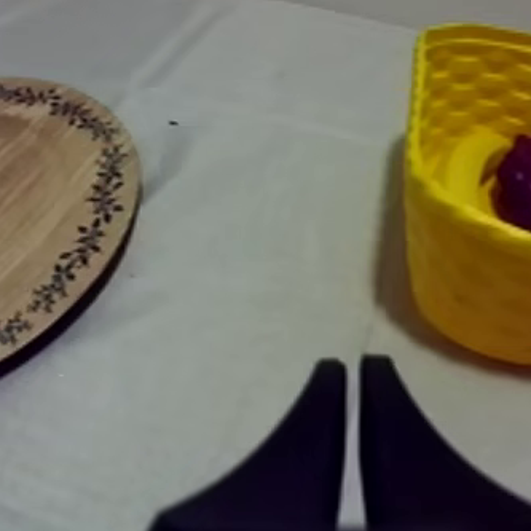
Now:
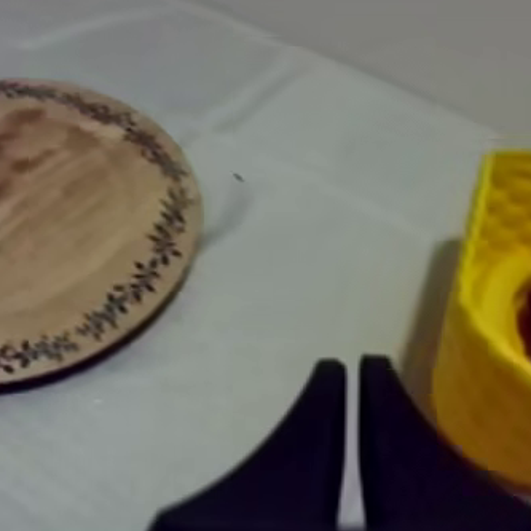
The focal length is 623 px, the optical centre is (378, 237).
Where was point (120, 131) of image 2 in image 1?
[46, 108]
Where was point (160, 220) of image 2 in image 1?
[97, 181]
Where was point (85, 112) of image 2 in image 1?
[9, 99]
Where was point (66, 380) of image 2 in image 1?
[25, 364]
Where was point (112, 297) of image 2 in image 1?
[59, 267]
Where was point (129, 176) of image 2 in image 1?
[61, 147]
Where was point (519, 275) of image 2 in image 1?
[482, 154]
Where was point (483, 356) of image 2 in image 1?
[450, 226]
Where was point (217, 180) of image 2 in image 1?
[151, 131]
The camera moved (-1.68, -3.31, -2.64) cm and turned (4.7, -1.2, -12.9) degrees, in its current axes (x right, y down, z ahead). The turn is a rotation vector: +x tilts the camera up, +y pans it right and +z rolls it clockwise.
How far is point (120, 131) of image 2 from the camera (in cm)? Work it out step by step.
Same point in image 1: (46, 108)
Lens distortion: too large to triangulate
Estimated depth ≈ 45.8 cm
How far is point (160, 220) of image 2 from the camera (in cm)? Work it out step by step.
Same point in image 1: (97, 181)
Lens distortion: too large to triangulate
Estimated depth ≈ 40.4 cm
